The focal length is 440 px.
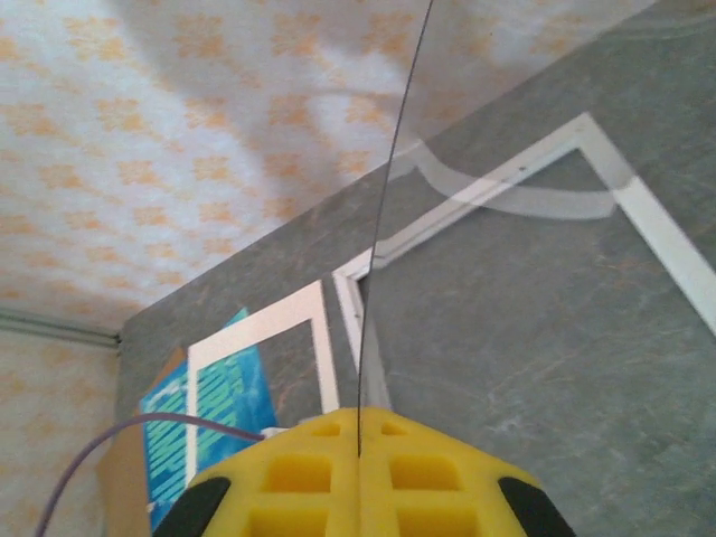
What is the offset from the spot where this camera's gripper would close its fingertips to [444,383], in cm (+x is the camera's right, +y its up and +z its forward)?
(8.7, -9.1, 37.4)

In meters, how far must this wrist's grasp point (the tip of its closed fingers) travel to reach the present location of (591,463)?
0.36

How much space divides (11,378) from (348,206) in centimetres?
71.3

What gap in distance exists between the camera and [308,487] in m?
0.07

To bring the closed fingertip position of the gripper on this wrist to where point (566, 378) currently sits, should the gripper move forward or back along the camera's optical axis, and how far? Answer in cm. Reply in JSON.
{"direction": "forward", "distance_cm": 30.6}

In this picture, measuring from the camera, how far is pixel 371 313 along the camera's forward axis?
0.55m

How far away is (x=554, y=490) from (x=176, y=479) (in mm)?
557

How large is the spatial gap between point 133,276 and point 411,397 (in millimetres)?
571

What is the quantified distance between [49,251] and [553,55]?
0.77 m

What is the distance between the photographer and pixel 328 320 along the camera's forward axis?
59.1 centimetres

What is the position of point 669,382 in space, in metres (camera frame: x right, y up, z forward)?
(0.251, -0.096, 0.354)

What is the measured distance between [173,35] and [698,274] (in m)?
0.52

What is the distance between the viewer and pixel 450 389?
0.46 meters

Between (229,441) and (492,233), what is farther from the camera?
(229,441)

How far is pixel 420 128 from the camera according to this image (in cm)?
57.0

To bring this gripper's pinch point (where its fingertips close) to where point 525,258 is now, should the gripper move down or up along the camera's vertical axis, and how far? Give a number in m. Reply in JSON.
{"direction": "up", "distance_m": 0.041}

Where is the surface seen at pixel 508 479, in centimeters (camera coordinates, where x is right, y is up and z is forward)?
(2.1, -3.1, 6.4)

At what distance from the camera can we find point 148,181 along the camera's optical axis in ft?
1.93

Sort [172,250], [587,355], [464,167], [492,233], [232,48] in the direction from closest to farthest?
1. [587,355]
2. [232,48]
3. [492,233]
4. [464,167]
5. [172,250]

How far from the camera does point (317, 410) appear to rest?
21.83 inches

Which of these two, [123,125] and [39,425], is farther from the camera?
[39,425]

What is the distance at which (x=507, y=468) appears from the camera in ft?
0.22

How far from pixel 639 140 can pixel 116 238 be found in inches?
27.97

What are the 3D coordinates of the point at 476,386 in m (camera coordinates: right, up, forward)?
(0.116, -0.124, 0.446)

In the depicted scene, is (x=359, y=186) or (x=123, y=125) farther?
(x=359, y=186)

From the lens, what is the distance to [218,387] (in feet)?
2.23

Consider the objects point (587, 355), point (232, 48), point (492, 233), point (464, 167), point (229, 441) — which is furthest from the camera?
point (229, 441)
